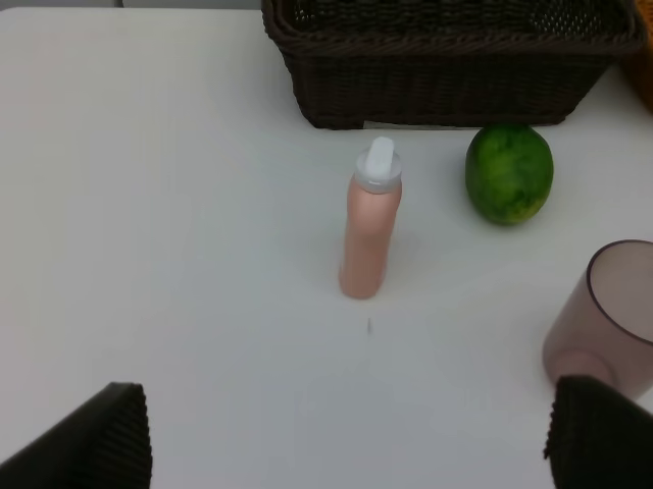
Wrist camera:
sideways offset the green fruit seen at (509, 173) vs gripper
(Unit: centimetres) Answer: right 12.5 centimetres
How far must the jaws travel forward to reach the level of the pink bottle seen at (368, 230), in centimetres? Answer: 24.3 centimetres
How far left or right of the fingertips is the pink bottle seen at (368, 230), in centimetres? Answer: right 2.0 centimetres
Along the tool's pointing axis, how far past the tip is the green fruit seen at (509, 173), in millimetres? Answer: 325 millimetres
